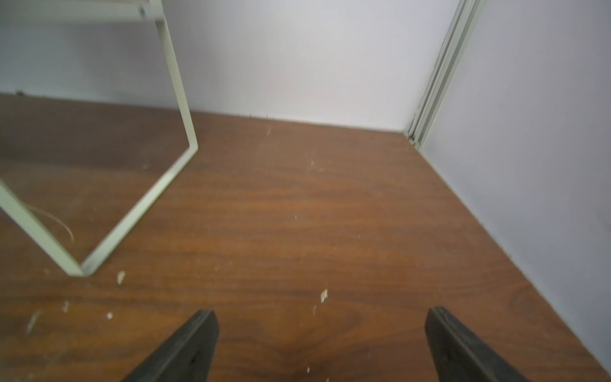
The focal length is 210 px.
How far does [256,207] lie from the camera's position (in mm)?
269

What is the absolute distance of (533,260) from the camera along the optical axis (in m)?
0.289

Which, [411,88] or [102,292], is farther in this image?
[411,88]

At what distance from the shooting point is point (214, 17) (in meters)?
0.385

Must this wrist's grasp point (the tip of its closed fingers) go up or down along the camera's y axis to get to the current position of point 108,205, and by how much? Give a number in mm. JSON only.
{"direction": "up", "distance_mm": 35}

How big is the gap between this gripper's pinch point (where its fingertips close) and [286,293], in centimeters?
10.7

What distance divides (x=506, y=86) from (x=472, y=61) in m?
0.093

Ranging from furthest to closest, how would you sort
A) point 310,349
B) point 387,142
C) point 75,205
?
point 387,142 → point 75,205 → point 310,349

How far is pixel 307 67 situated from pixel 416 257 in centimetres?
39.0

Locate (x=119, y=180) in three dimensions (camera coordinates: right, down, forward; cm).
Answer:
(-23.7, -1.1, 26.6)

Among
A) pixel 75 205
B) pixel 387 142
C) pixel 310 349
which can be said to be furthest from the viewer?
pixel 387 142

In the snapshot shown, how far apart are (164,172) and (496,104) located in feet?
1.683

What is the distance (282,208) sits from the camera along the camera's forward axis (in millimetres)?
274

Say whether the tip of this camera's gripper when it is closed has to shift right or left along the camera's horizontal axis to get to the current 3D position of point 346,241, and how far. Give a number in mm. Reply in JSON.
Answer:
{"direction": "right", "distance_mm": 42}

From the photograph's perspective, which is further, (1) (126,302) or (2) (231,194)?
(2) (231,194)

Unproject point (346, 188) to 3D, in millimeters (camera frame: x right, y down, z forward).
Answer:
(57, -2, 325)

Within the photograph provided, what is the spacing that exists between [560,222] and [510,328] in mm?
160

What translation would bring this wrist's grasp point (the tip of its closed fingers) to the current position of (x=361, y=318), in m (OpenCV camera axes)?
(0.045, 0.053, 0.091)

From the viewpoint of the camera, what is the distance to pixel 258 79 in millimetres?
452

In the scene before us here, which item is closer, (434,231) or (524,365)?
(524,365)

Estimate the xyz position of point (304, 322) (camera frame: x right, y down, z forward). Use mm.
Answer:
(-4, 103, 178)

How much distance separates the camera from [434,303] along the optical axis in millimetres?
205

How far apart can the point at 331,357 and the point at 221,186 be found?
223mm

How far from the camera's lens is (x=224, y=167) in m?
0.324

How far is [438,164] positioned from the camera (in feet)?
1.519

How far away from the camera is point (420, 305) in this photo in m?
0.202

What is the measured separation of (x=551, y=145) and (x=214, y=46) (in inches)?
21.65
